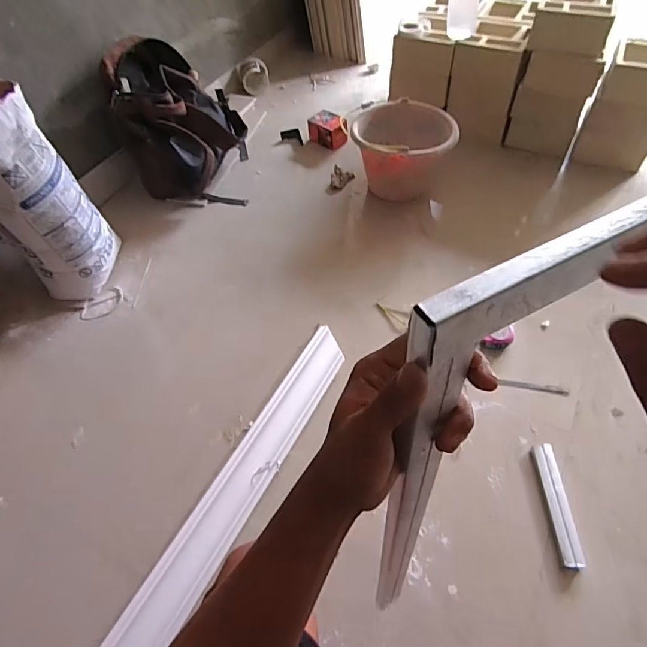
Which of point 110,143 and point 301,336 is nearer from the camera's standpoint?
point 301,336

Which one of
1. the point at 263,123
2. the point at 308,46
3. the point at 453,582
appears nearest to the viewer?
the point at 453,582

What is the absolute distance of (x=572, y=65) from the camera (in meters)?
1.366

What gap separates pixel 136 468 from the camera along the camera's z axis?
95.8 centimetres

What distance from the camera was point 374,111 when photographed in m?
1.375

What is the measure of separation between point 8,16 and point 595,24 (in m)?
1.570

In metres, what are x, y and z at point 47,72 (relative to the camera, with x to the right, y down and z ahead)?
(-0.771, -0.702, 1.248)

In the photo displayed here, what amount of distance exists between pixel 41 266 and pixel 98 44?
754 millimetres

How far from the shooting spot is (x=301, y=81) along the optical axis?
80.34 inches

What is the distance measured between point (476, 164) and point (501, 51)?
370 millimetres

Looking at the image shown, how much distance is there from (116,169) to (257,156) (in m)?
0.499

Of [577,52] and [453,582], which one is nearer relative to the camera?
[453,582]

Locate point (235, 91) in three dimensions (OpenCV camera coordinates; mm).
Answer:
(-387, -1014, 1956)

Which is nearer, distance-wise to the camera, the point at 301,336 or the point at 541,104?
the point at 301,336

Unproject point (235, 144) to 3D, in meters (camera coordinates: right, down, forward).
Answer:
(-0.323, -0.657, 1.634)

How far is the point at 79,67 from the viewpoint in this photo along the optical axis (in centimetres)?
135.5

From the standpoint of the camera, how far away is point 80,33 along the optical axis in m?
1.330

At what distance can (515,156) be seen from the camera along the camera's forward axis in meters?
1.615

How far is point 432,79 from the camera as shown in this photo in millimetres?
1561

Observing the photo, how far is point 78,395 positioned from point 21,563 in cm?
34.8

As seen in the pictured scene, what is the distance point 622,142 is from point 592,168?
0.114 m

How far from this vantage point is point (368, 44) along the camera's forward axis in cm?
209.7

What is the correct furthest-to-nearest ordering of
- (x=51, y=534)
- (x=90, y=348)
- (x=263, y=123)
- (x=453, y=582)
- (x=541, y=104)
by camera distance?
(x=263, y=123)
(x=541, y=104)
(x=90, y=348)
(x=51, y=534)
(x=453, y=582)
